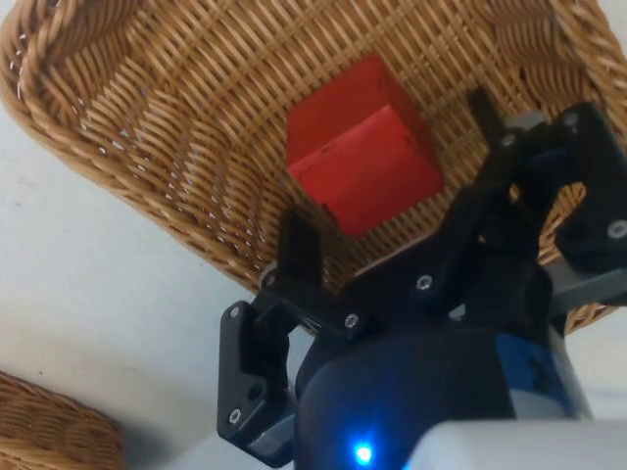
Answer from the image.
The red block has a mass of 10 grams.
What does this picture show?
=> A black robotic gripper is positioned over a wicker basket that has a red cube inside it.
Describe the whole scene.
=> A black gripper with a glowing blue light reaches over a brown wicker basket holding a single red block. The basket sits on a pale, whitish surface. Part of another woven wicker item is visible in the lower left corner.
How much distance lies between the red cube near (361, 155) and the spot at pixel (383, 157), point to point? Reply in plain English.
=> About 0.9 cm, straight-line.
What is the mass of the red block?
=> 10 grams
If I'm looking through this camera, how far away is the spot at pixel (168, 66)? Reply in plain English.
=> Roughly 26.2 cm.
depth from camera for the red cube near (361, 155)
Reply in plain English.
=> Looks like 23.1 cm.
